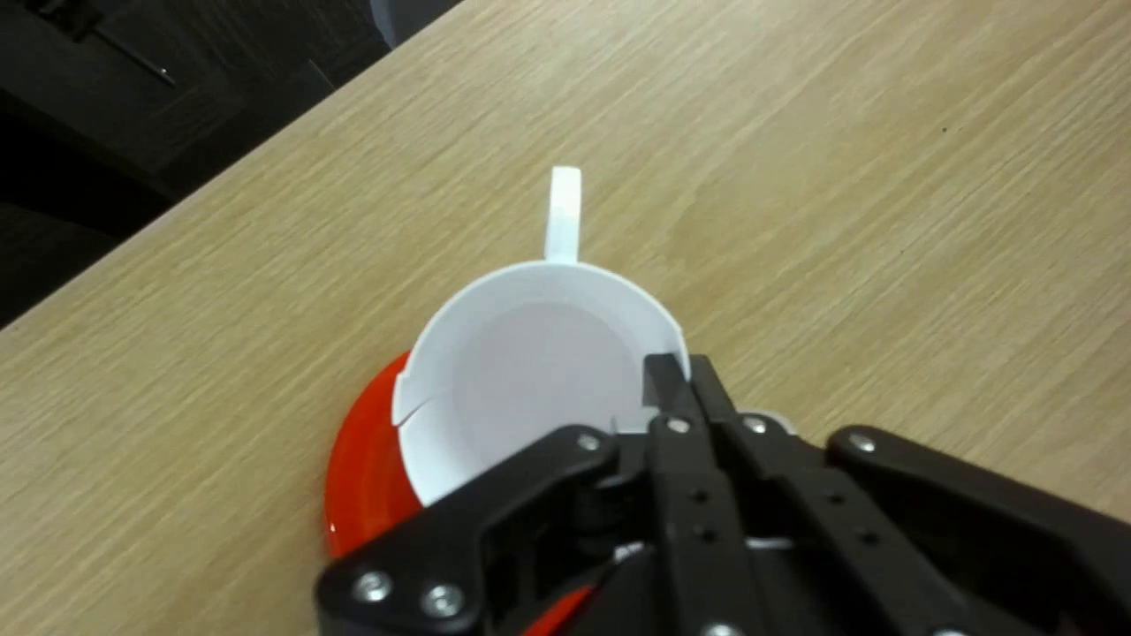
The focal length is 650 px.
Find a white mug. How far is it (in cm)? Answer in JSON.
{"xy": [524, 365], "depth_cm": 18.3}
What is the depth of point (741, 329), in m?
0.288
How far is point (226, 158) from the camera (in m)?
1.001
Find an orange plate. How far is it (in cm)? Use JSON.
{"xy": [371, 497], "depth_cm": 25.1}
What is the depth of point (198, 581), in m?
0.246
